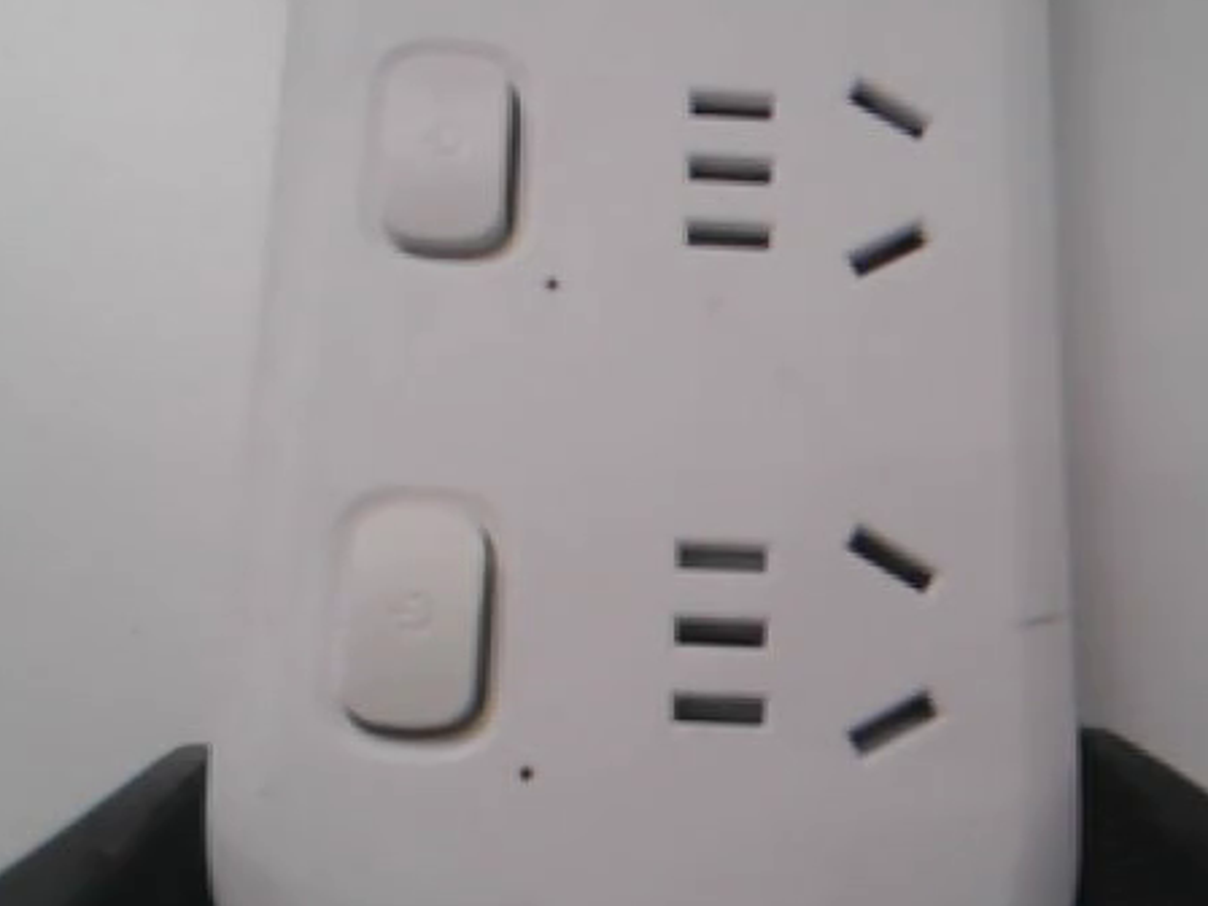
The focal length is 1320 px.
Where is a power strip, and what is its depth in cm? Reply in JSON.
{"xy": [651, 713], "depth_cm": 10.2}
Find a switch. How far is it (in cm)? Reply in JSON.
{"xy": [448, 101], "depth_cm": 11.5}
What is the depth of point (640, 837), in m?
0.100
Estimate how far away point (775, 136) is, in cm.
11.7
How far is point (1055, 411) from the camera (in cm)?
11.5
